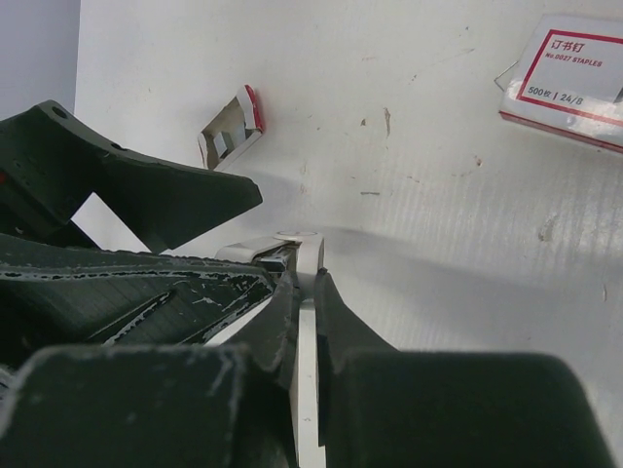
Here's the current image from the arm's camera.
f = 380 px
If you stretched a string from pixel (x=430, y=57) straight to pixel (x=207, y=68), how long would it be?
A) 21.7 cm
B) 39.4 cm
A
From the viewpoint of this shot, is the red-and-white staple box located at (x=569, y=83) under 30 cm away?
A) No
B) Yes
B
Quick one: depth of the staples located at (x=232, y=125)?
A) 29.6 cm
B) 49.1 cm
A
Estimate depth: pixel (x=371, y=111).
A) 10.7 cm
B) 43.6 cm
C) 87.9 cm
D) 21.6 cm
D
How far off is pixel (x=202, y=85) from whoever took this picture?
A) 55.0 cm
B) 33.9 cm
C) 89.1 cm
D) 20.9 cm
B
